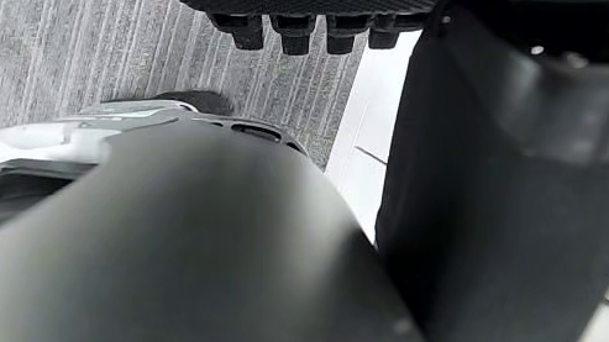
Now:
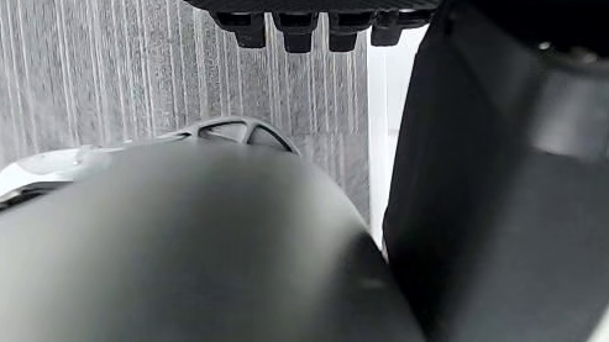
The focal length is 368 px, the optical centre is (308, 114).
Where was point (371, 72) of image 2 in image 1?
[357, 85]
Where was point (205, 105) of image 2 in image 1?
[188, 61]
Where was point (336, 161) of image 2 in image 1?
hidden
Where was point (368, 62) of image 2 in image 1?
[357, 75]
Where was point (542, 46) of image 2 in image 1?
on the gripper
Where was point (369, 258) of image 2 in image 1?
on the gripper
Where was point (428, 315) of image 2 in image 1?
on the gripper
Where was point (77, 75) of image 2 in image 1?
out of view
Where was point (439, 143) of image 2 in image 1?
on the gripper
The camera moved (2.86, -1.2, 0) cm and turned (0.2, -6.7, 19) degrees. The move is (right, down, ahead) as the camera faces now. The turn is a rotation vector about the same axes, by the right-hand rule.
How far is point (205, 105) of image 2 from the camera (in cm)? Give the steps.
Match in image 1: (188, 61)
Lens distortion: small
With the camera's turn undone = (188, 61) rotated by (-0.2, 6.7, -19) degrees = (223, 98)
Shift in x = 223 - 205 = 18 px
Pixels from centre = 223 - 308 = -85 px
Depth = (focal length * move right - pixels from centre * move ahead) / shift = (368 * 2.86 - (-85) * 0) / 18 = (1052.48 - 0) / 18 = 1052.48 / 18 = 58.5 cm
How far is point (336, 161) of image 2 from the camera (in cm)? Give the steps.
Match in image 1: hidden, so can't triangulate
Estimated depth ~ 62.4 cm
